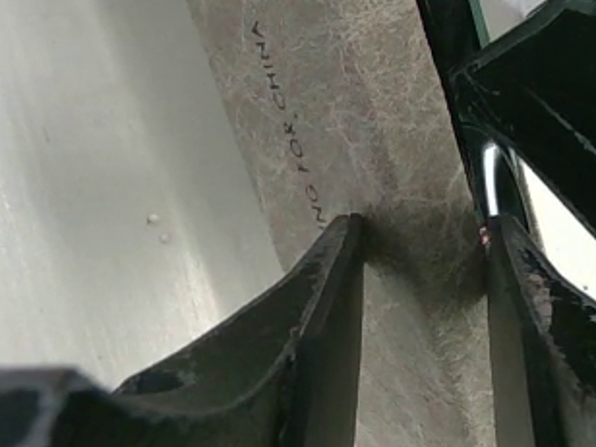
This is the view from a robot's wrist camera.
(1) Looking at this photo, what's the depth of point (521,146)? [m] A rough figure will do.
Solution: 0.19 meters
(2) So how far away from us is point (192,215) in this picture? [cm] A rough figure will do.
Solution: 21 centimeters
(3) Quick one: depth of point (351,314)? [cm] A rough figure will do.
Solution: 11 centimeters
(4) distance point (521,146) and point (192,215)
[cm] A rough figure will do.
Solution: 9 centimeters
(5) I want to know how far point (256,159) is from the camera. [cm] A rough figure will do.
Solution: 18 centimeters
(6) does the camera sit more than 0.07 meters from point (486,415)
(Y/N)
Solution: Y
